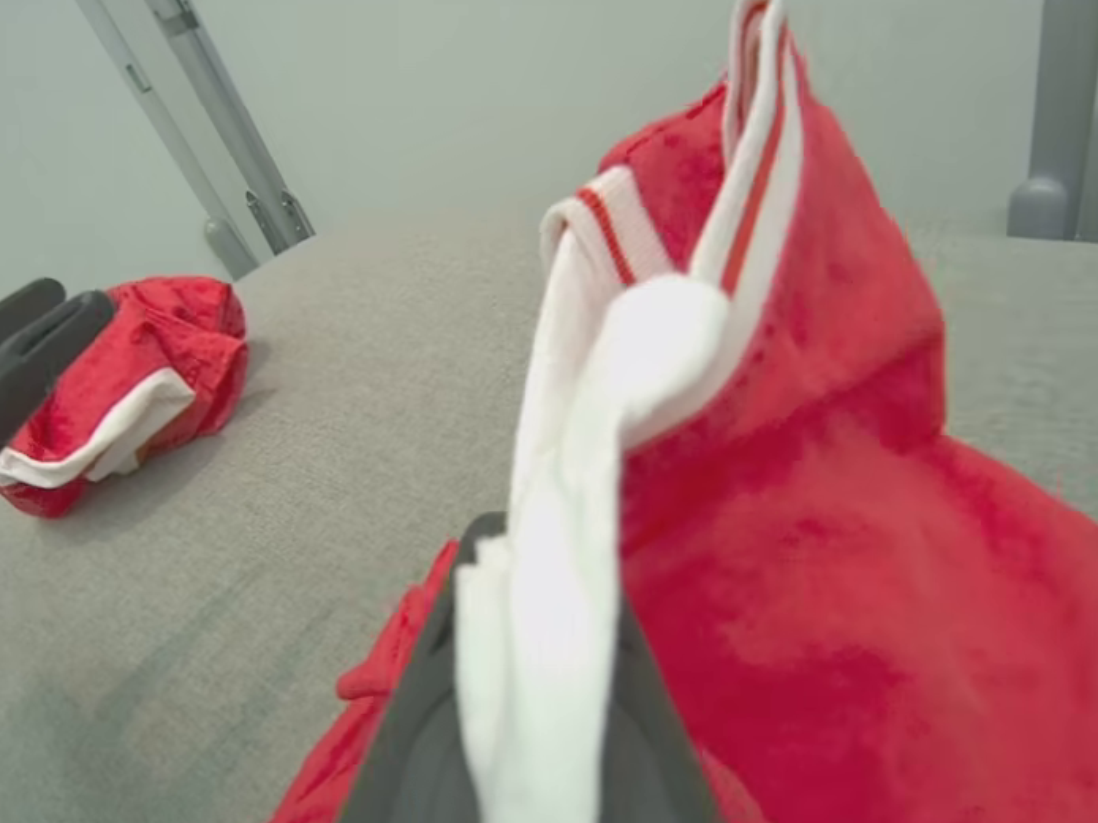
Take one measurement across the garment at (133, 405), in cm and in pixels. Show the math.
Real size ≈ 15.1 cm
Opposite edges: (59, 515), (218, 281)
Apparent size = √((218 − 59)² + (515 − 281)²) = 283 px
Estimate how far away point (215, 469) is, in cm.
37.5
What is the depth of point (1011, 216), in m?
0.599
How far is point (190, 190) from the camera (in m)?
1.121
